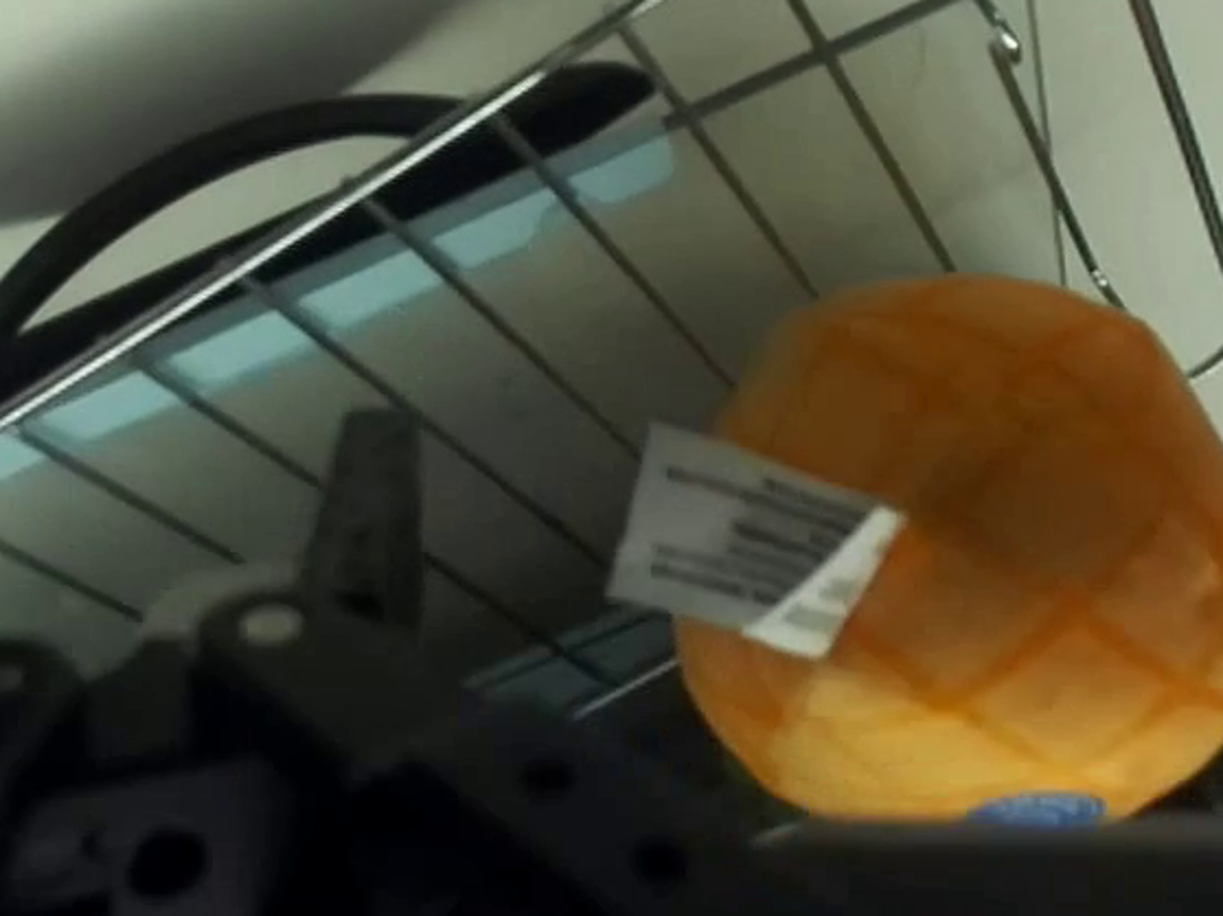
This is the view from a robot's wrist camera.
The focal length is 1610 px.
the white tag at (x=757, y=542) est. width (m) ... 0.020
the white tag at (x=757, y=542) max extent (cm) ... 2.7
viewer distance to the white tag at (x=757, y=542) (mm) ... 177
